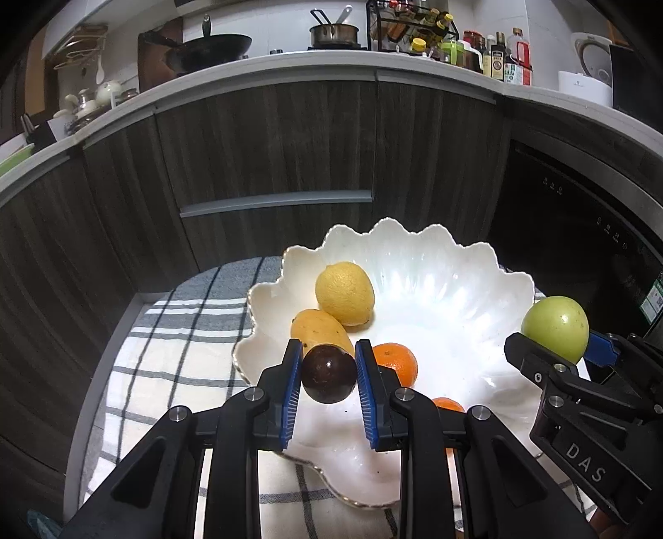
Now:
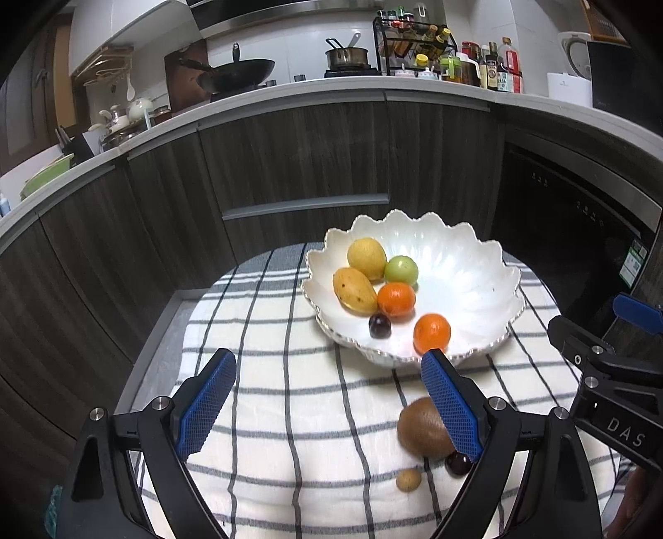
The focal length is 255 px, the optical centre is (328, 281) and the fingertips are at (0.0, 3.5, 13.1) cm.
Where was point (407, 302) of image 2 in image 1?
[407, 374]
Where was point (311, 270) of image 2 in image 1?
[256, 318]
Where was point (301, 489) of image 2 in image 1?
out of view
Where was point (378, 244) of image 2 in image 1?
[361, 273]
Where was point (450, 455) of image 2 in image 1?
out of view
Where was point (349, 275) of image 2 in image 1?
[315, 328]
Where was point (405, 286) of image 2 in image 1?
[401, 348]
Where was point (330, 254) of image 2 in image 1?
[289, 287]
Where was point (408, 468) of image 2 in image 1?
out of view
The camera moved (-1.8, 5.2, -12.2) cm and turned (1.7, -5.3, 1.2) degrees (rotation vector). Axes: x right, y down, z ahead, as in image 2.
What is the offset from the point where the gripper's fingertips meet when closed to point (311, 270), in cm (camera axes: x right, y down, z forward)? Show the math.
Same point in image 1: (256, 318)
Lens distortion: small
With the camera's turn undone = (256, 318) rotated by (-1.7, 5.3, -1.2) degrees = (281, 326)
Disparity in y = 326 - 270 = 56 px
Pixels from centre = 326 - 281 = 45 px
Depth = (focal length · move down - pixels from centre · move ahead) / disparity = (255 · 5.2 - 45 · (-12.2)) / 56 = (1326 - (-549)) / 56 = 1875 / 56 = 33.5 cm
Right of the camera = (x - centre x) · depth / focal length = (311 - 328) · 33.5 / 255 = -2.2 cm
Down from the camera = (y - centre y) · depth / focal length = (270 - 281) · 33.5 / 255 = -1.4 cm
From the fingertips = (right, down, depth) - fingertips = (-2.2, -1.4, 33.5) - (0.0, 3.5, 13.1) = (-2.2, -4.9, 20.4) cm
Between the fingers? no
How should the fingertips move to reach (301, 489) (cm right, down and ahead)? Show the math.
Same point in image 1: out of view, so can't triangulate
Depth ≈ 17.1 cm
Right of the camera ≈ -2.5 cm
Down from the camera ≈ 18.6 cm
From the fingertips = (right, down, depth) - fingertips = (-2.5, 18.6, 17.1) - (0.0, 3.5, 13.1) = (-2.5, 15.1, 4.0) cm
Between the fingers? no
